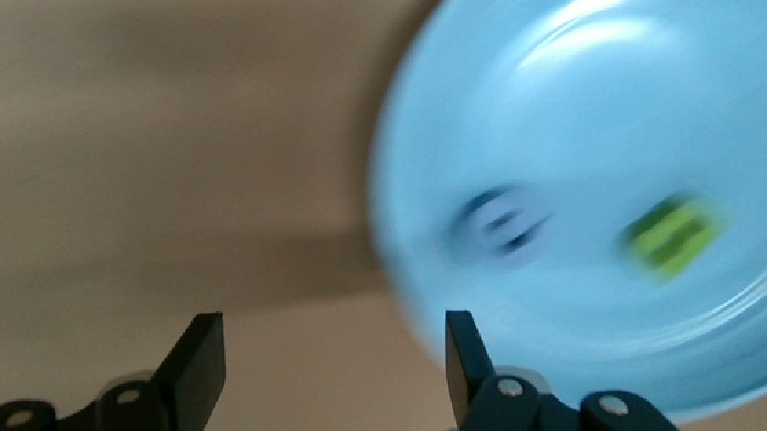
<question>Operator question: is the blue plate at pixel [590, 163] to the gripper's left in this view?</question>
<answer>no</answer>
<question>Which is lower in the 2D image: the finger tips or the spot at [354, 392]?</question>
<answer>The spot at [354, 392] is lower in the 2D image.</answer>
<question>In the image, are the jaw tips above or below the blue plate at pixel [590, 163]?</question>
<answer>The jaw tips appear below the blue plate at pixel [590, 163] in the image.</answer>
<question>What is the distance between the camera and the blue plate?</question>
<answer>It's roughly 0.198 m from the lens.</answer>
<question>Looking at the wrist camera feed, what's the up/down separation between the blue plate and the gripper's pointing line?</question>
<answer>Should be 0.046 m up.</answer>
